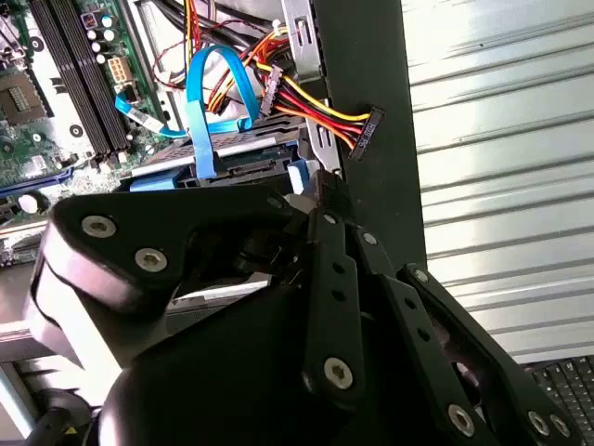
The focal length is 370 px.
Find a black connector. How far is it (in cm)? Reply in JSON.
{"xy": [378, 113], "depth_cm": 15.4}
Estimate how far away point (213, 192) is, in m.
0.104
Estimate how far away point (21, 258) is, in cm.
39.3
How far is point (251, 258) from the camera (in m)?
0.111
